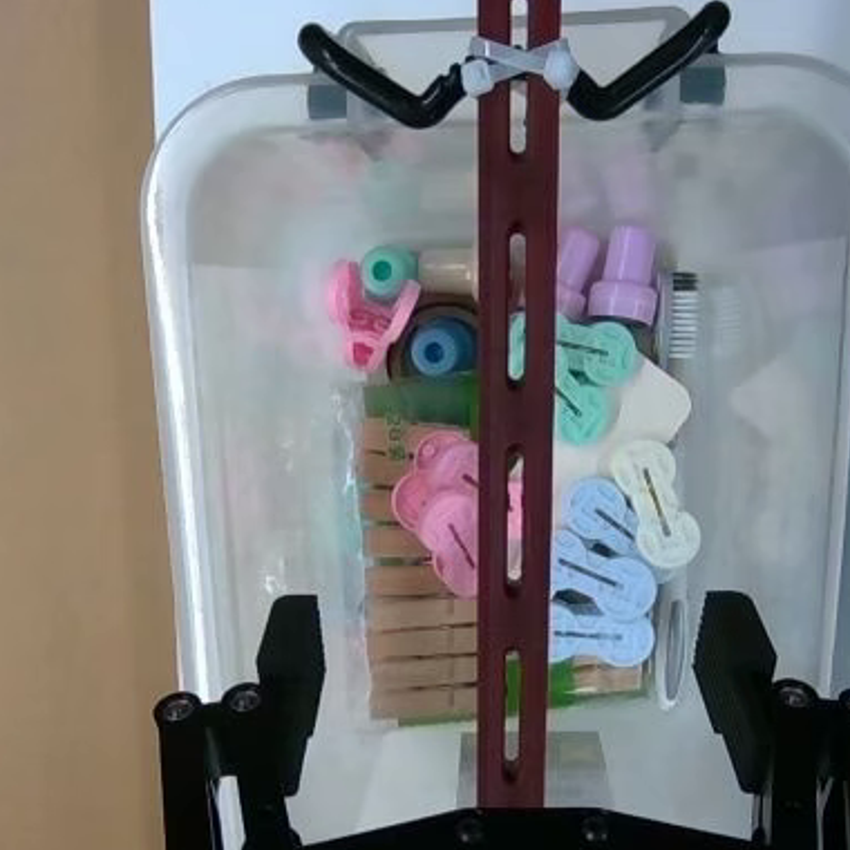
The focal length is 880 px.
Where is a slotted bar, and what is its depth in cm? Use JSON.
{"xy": [515, 182], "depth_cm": 19.3}
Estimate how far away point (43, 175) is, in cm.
40.9
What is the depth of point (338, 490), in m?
0.381
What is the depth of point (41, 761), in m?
0.486
